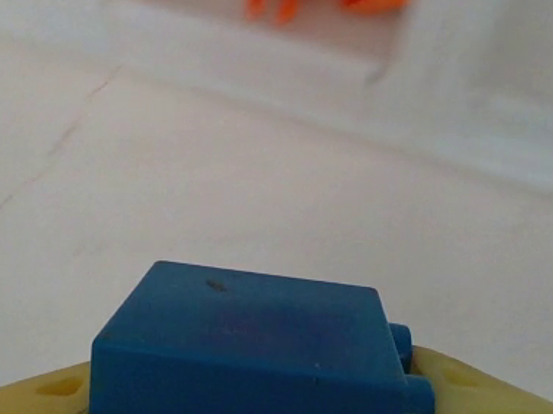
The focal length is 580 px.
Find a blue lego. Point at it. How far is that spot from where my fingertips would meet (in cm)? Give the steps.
Where the fingertips would meet: at (252, 387), depth ~ 9.4 cm
Blue lego: at (255, 401), depth ~ 6.6 cm
Ahead = object depth - fingertip depth = 6.6 - 9.4 = -2.8 cm
Right of the fingertips ~ 0.0 cm
Down from the fingertips ~ -0.8 cm
Straight-line distance = sqrt(ahead**2 + right**2 + down**2) = sqrt((-2.8)**2 + 0.0**2 + (-0.8)**2) = 2.9 cm
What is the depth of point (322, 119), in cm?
18.7
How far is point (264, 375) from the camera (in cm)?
6.6
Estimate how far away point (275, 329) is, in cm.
7.5
